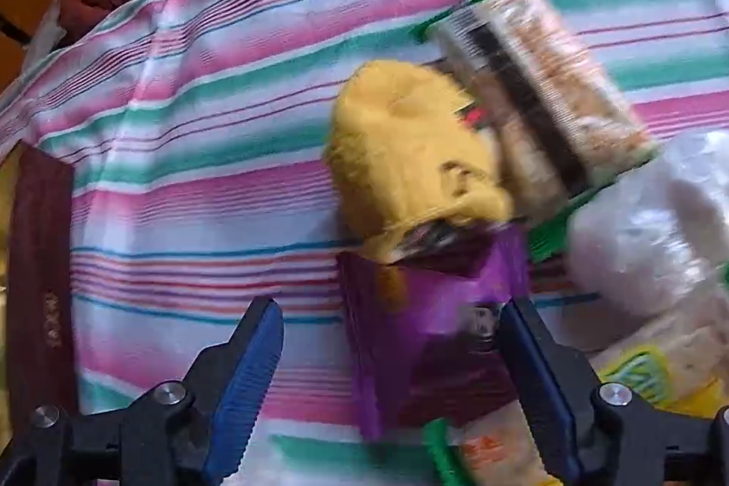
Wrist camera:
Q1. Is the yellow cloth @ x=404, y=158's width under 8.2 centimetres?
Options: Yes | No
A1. Yes

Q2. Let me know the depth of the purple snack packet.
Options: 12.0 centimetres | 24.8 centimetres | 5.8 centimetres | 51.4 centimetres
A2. 12.0 centimetres

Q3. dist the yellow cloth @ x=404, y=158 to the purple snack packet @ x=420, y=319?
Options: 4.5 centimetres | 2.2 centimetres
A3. 4.5 centimetres

